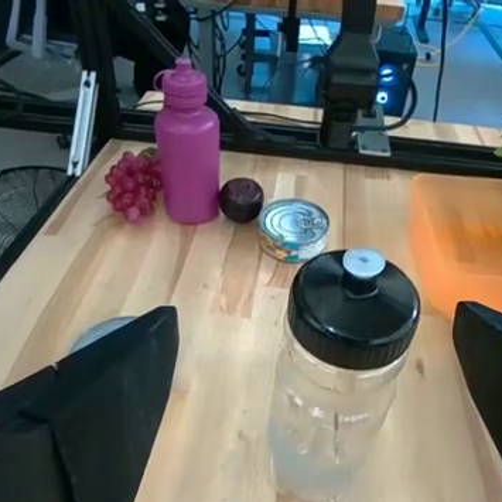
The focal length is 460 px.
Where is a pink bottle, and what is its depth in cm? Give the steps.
Pixel: (187, 125)
Edges: (188, 58), (188, 222)
Apparent span = 222 - 58 = 164 px
Actual span ≈ 19.4 cm
Depth = focal length · actual span / apparent span = 460 · 19.4 / 164 = 54.4 cm
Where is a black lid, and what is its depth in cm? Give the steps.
Pixel: (352, 317)
Edges: (289, 309), (419, 309)
Apparent span = 419 - 289 = 130 px
Actual span ≈ 6.4 cm
Depth = focal length · actual span / apparent span = 460 · 6.4 / 130 = 22.6 cm
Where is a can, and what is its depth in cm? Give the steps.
Pixel: (293, 221)
Edges: (260, 231), (327, 231)
Apparent span = 327 - 260 = 67 px
Actual span ≈ 7.8 cm
Depth = focal length · actual span / apparent span = 460 · 7.8 / 67 = 53.6 cm
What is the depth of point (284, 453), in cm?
30.6
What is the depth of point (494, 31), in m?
4.20
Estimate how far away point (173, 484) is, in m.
0.35
